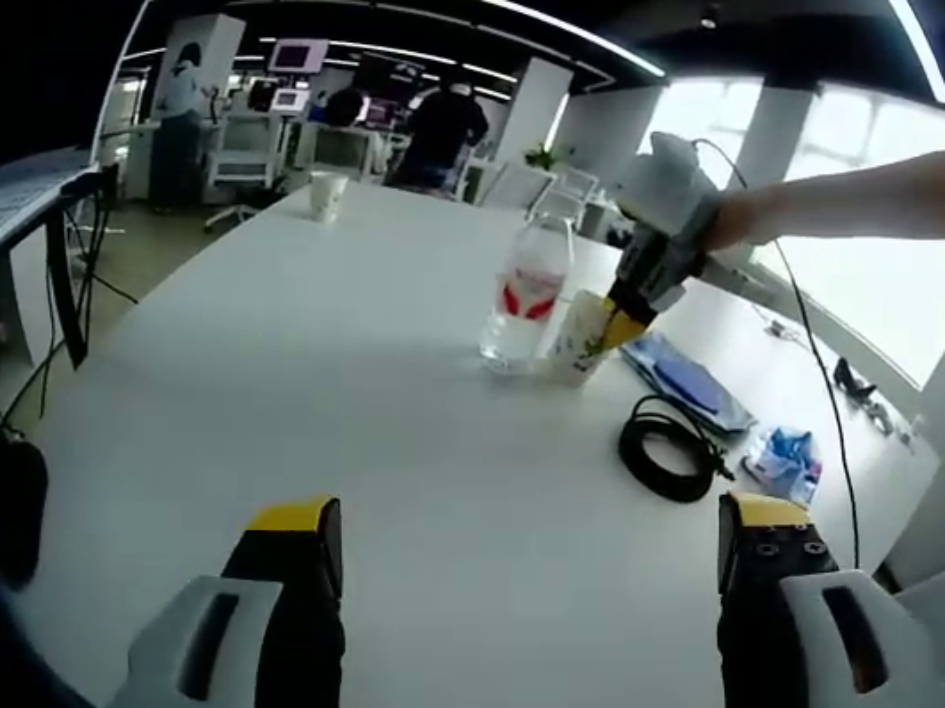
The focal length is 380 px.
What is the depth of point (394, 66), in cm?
246.6
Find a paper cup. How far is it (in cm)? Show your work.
Location: (575, 356)
Opposite edges: (563, 382), (602, 300)
Apparent size = sqrt((602 - 563)^2 + (382 - 300)^2) = 91 px
True size ≈ 9.4 cm
Depth = focal length * true size / apparent size = 380 * 9.4 / 91 = 39.3 cm
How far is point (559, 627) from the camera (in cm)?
16.3
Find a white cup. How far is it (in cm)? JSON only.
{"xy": [326, 189], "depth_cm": 55.7}
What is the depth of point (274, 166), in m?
2.078
